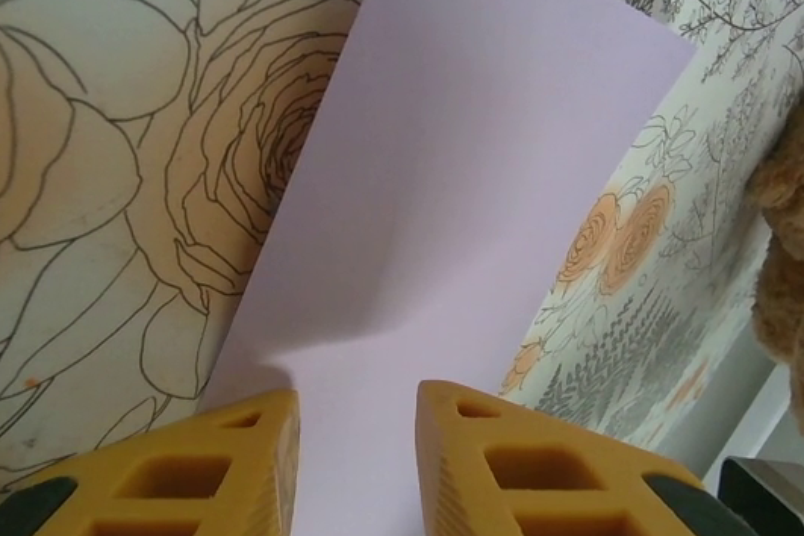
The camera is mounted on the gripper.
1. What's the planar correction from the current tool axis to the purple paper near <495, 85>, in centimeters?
right by 2.0cm, up by 4.9cm
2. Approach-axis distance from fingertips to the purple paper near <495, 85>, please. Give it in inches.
~0.6in
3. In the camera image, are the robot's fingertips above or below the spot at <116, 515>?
above
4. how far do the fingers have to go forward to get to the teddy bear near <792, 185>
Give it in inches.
~6.0in
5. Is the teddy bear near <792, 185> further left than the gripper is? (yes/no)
no
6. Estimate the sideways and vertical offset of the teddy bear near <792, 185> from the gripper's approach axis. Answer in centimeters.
right by 18.1cm, down by 2.9cm
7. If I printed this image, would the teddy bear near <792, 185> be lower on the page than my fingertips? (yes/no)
no
